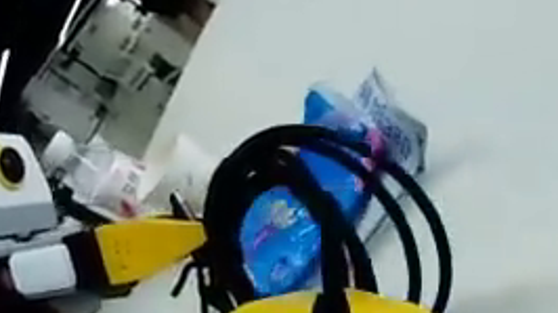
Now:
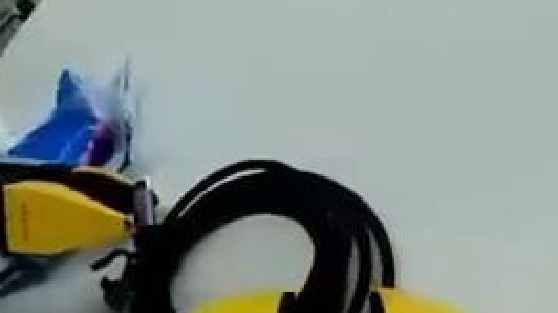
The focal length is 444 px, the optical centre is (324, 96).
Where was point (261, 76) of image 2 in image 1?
[532, 59]
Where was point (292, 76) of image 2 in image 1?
out of view
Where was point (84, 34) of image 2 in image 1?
[272, 66]
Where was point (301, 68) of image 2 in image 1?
out of view
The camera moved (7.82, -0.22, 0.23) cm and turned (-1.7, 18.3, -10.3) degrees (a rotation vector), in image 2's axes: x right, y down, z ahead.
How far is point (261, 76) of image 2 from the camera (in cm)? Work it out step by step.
Match in image 1: (532, 59)
Lens distortion: too large to triangulate
Depth by eye: about 25.3 cm
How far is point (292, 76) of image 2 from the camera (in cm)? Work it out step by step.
Match in image 1: out of view, so can't triangulate
Depth by eye: about 24.0 cm
